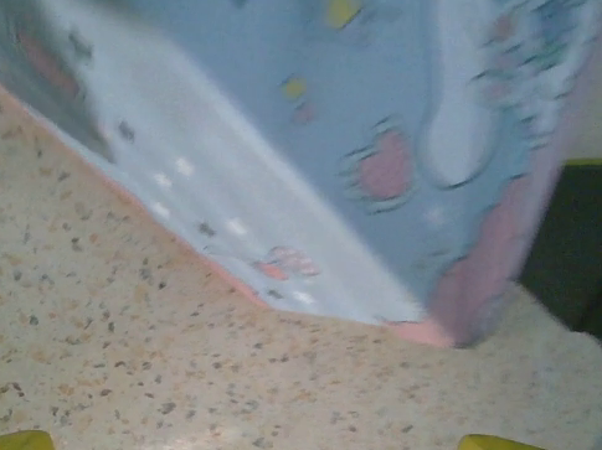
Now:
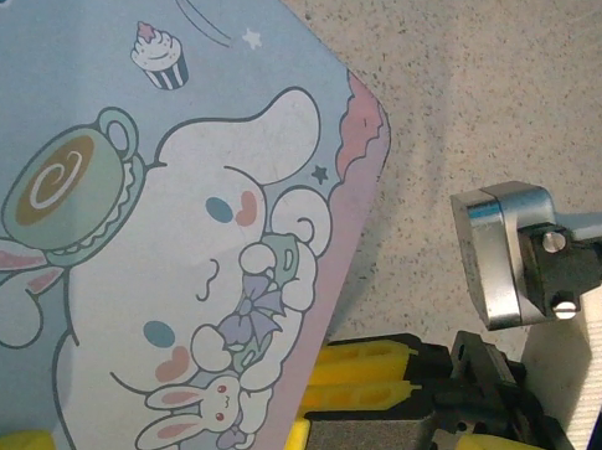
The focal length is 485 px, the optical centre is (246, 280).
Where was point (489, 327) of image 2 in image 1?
moved
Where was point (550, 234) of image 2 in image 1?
moved
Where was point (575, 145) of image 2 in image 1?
out of view
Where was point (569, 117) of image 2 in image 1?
out of view
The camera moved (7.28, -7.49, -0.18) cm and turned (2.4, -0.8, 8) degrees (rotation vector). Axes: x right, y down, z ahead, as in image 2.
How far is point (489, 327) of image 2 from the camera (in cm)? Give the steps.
Same point in image 1: it moved, so can't triangulate
Estimated depth ≈ 14.0 cm
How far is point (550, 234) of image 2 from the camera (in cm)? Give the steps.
Same point in image 1: it moved, so can't triangulate
Estimated depth ≈ 12.6 cm
